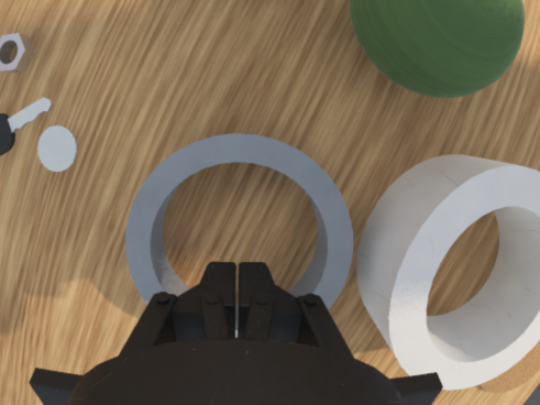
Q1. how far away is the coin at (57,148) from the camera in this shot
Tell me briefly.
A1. Its depth is about 156 millimetres.

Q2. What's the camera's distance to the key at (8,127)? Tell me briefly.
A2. Roughly 149 millimetres.

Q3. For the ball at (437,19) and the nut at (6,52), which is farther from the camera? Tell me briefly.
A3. The nut is the farther one.

